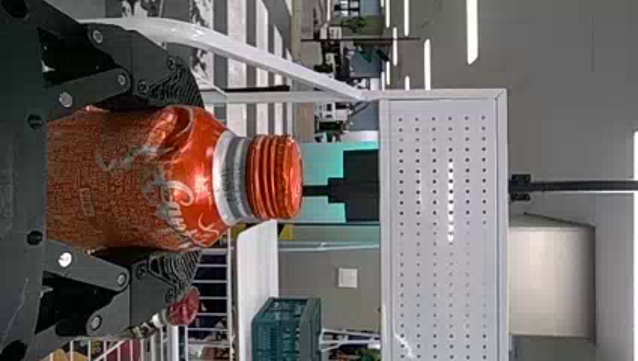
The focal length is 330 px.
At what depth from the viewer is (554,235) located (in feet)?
6.60

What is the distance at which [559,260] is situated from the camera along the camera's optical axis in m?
2.01

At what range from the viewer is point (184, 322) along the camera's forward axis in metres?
0.32

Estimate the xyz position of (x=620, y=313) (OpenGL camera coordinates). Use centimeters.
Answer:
(171.3, -76.5, -183.8)

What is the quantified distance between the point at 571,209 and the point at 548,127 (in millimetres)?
672

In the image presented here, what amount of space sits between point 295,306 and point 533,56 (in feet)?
8.99

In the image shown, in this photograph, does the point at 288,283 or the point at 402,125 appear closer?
the point at 402,125

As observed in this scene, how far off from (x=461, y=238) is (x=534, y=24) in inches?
117.53

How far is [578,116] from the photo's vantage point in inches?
86.20

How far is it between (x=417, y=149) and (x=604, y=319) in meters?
2.31

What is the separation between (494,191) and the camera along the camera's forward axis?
49.6 cm

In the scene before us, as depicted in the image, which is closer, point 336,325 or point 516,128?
point 336,325

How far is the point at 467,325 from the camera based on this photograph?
498mm

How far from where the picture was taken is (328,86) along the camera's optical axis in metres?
0.44

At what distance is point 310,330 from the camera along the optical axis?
4.364 feet

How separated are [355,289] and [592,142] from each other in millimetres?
1797

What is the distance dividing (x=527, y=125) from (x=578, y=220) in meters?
0.94

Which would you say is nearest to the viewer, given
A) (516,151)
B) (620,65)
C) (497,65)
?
(620,65)

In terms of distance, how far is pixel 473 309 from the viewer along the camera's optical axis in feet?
1.63

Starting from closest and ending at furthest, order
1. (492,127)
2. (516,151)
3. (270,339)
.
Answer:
(492,127), (270,339), (516,151)

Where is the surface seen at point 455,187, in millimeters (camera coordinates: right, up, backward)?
(208, -12, -498)

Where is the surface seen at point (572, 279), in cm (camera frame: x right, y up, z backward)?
(157.7, -62.2, -200.7)

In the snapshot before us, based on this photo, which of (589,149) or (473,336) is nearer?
(473,336)
